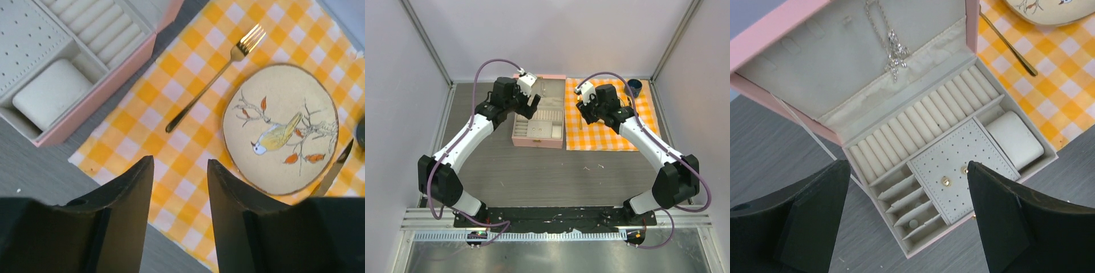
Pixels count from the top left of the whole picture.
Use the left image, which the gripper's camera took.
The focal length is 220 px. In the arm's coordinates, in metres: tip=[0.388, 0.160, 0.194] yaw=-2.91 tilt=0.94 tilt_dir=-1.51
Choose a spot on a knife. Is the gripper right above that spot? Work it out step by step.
Knife: at (335, 170)
Spot straight below the gripper: (153, 153)
Error right in the picture ≈ 0.315 m
Error up in the picture ≈ -0.030 m
Picture right, in the arm's axes = (cos(yaw), sin(yaw)) = (cos(-2.91), sin(-2.91)) = (-0.973, -0.230)
Picture up, in the arm's axes = (-sin(yaw), cos(yaw)) = (0.230, -0.973)
Move = error right × picture right + error up × picture up = 0.315 × (-0.973, -0.230) + (-0.030) × (0.230, -0.973) = (-0.313, -0.043) m
New position = tip + move = (0.388, 0.160) + (-0.313, -0.043) = (0.075, 0.117) m
Distance to move = √((-0.313)² + (-0.043)²) = 0.316 m
Lined up (within 0.02 m)? 0.316 ≥ 0.02, so no
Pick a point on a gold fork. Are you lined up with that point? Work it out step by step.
Gold fork: at (214, 77)
Spot straight below the gripper: (153, 153)
Error right in the picture ≈ 0.088 m
Error up in the picture ≈ 0.115 m
Picture right, in the arm's axes = (cos(yaw), sin(yaw)) = (cos(-2.91), sin(-2.91)) = (-0.973, -0.230)
Picture up, in the arm's axes = (-sin(yaw), cos(yaw)) = (0.230, -0.973)
Move = error right × picture right + error up × picture up = 0.088 × (-0.973, -0.230) + 0.115 × (0.230, -0.973) = (-0.059, -0.132) m
New position = tip + move = (0.388, 0.160) + (-0.059, -0.132) = (0.329, 0.028) m
Distance to move = √((-0.059)² + (-0.132)²) = 0.145 m
Lined up (within 0.02 m)? 0.145 ≥ 0.02, so no
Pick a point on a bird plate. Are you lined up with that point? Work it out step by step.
Bird plate: at (279, 128)
Spot straight below the gripper: (153, 153)
Error right in the picture ≈ 0.196 m
Error up in the picture ≈ 0.040 m
Picture right, in the arm's axes = (cos(yaw), sin(yaw)) = (cos(-2.91), sin(-2.91)) = (-0.973, -0.230)
Picture up, in the arm's axes = (-sin(yaw), cos(yaw)) = (0.230, -0.973)
Move = error right × picture right + error up × picture up = 0.196 × (-0.973, -0.230) + 0.040 × (0.230, -0.973) = (-0.182, -0.084) m
New position = tip + move = (0.388, 0.160) + (-0.182, -0.084) = (0.206, 0.076) m
Distance to move = √((-0.182)² + (-0.084)²) = 0.200 m
Lined up (within 0.02 m)? 0.200 ≥ 0.02, so no
